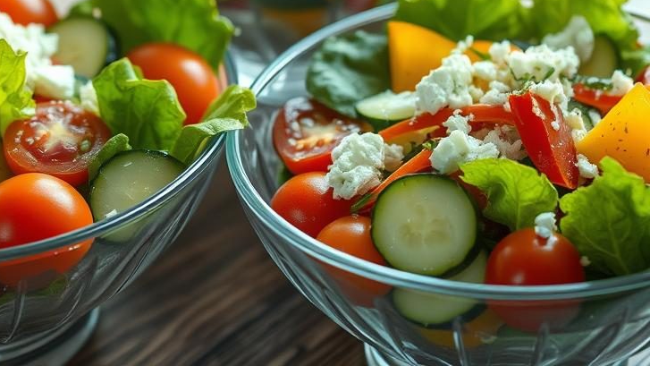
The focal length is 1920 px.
1. Would a ruler show the red tomato slice at pixel (55, 141) as wider than 0.054 meters?
a) No
b) Yes
a
2. Estimate the cucumber slice at pixel (425, 224)'s real width, not how big it looks in the image.
0.03 meters
3. Estimate the distance between the camera and the cucumber slice at pixel (425, 224).
a) 0.54 meters
b) 0.37 meters
a
